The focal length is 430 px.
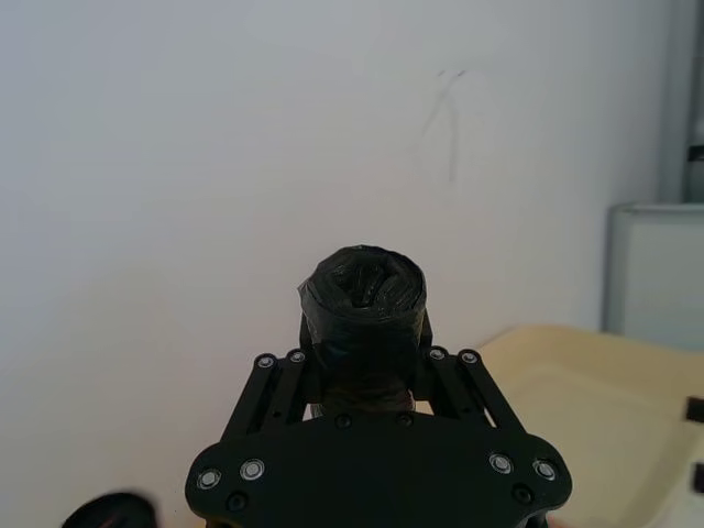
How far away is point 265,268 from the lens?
37.1 cm

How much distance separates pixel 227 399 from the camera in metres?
0.363

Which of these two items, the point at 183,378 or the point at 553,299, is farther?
the point at 553,299

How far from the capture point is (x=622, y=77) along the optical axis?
2.490 ft

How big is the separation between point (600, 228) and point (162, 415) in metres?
0.812

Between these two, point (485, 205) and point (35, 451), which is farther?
point (485, 205)

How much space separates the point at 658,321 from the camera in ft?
2.662

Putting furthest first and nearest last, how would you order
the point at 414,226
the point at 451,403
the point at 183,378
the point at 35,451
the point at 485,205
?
1. the point at 485,205
2. the point at 414,226
3. the point at 183,378
4. the point at 35,451
5. the point at 451,403

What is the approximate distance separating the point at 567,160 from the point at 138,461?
2.296ft

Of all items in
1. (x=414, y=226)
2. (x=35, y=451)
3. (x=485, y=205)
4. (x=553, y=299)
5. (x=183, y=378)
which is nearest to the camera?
(x=35, y=451)

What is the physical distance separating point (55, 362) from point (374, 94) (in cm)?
34.1

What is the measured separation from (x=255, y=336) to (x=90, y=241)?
0.493 feet

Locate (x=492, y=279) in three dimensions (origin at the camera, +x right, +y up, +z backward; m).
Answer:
(0.202, -0.021, -0.619)

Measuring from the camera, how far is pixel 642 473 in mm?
441

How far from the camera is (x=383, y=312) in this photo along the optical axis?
13.5 centimetres

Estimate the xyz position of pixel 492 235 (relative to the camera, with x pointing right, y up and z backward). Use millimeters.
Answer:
(195, 40, -597)

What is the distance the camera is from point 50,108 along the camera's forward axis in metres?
0.250

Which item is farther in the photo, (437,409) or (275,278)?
(275,278)

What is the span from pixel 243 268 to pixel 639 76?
0.853 metres

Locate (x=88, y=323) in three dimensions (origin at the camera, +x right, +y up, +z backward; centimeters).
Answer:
(-17.3, -3.9, -28.3)

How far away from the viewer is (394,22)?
1.351ft

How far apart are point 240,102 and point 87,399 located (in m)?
0.237

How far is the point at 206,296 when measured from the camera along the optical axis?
337 mm
